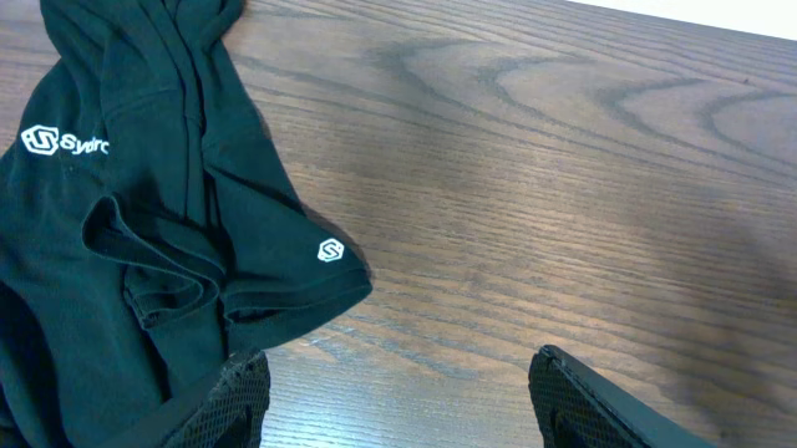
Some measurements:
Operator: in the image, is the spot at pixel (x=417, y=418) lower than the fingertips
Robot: Yes.
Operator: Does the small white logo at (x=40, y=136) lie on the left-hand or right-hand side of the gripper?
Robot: In this image, the small white logo at (x=40, y=136) sits on the gripper's left.
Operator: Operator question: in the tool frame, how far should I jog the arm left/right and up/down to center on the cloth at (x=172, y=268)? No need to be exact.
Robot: The in-plane displacement from the gripper axis to the cloth at (x=172, y=268) amounts to 14 centimetres to the left and 6 centimetres down.
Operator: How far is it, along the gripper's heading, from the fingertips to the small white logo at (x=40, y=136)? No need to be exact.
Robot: The axial distance from the jaws to the small white logo at (x=40, y=136) is 22 centimetres.
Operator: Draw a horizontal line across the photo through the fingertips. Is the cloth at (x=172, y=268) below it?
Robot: No.
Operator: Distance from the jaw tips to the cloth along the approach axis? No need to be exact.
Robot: In the gripper's forward direction, the gap from the tips to the cloth measures 14 centimetres.
